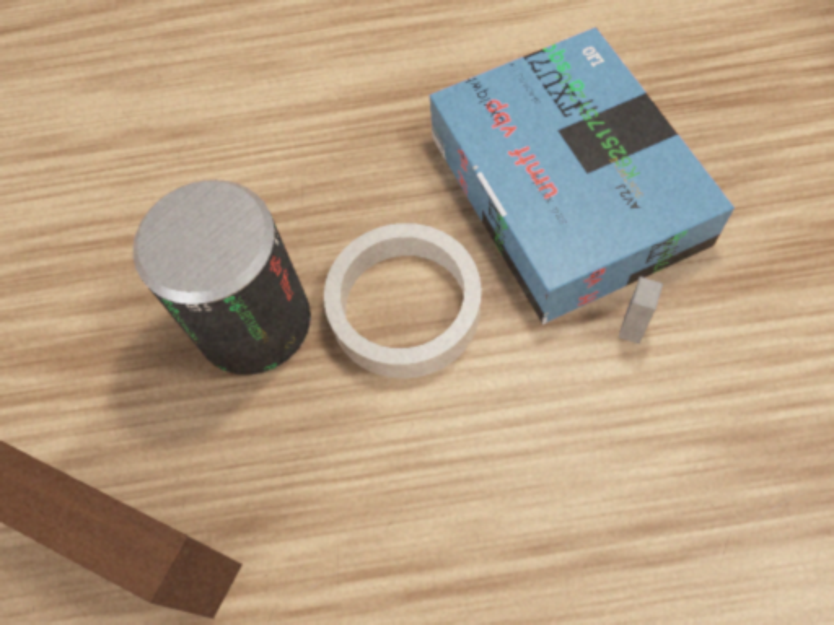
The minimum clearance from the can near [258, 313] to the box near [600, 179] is 13 cm.
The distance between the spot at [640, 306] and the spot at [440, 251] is 13 cm.
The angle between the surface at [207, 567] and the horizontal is 90°.
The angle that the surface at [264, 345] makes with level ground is 90°.
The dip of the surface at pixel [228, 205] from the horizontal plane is 0°.
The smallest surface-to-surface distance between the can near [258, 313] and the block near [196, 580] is 9 cm.
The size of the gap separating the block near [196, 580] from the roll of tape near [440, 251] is 13 cm.
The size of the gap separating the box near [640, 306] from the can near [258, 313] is 19 cm.
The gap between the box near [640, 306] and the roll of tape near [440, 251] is 9 cm.
